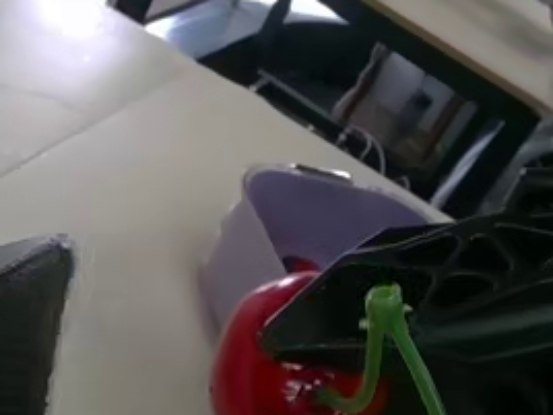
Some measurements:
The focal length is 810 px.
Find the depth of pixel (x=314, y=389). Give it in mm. 114 millimeters
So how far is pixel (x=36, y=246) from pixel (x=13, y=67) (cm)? 51.8 centimeters
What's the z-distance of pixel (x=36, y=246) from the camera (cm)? 8.9 centimeters
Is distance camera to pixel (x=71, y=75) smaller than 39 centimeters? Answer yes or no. no
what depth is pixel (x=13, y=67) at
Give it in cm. 57.1 centimeters
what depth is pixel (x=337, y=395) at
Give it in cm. 11.3 centimeters
